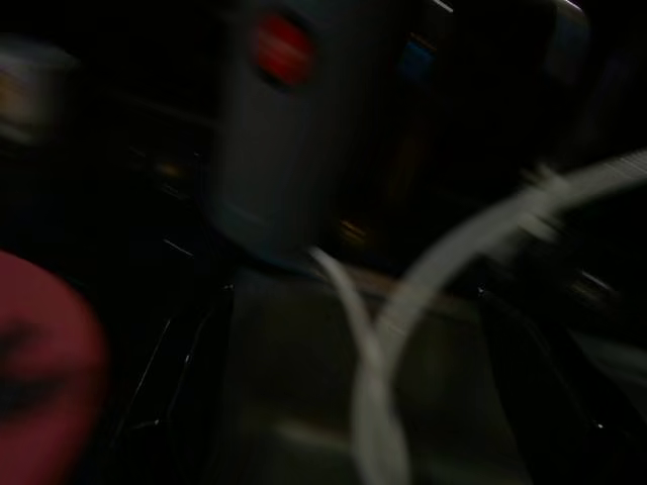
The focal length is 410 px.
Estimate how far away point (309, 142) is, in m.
0.310
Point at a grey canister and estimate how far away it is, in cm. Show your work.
Pixel: (288, 121)
Endpoints: (226, 80), (356, 137)
Apparent size = √((356 − 226)² + (137 − 80)²) = 142 px
Real size ≈ 11.1 cm
Depth = focal length × real size / apparent size = 410 × 11.1 / 142 = 32.0 cm
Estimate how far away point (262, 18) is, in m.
0.273
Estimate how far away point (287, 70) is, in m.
0.279
